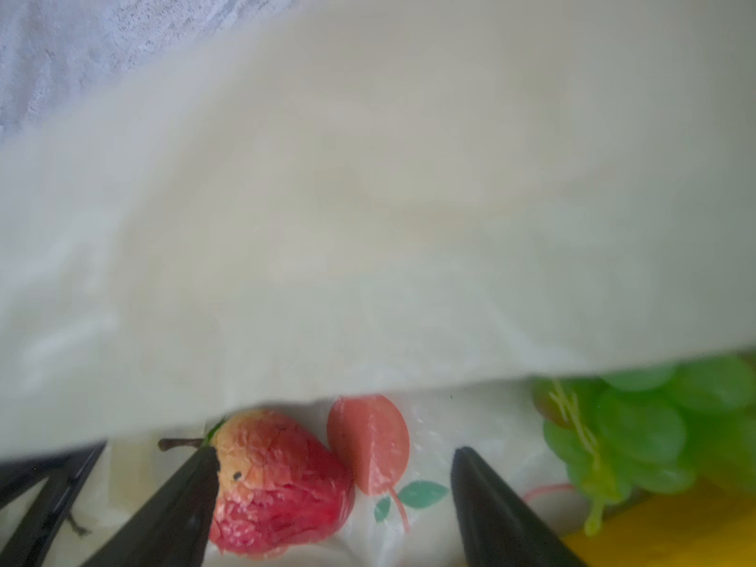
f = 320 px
Is the tool tip left of the yellow banana at (715, 520)?
Answer: yes
In the wrist view, how should the gripper be shifted to sit in line with the red strawberry at (279, 480)? Roughly is fine. Spell it out.
Answer: left: two centimetres, down: three centimetres
In this camera frame, is the yellow banana at (715, 520) above or below where the gripper is pointing, i.e. should it move up or down?
Answer: down
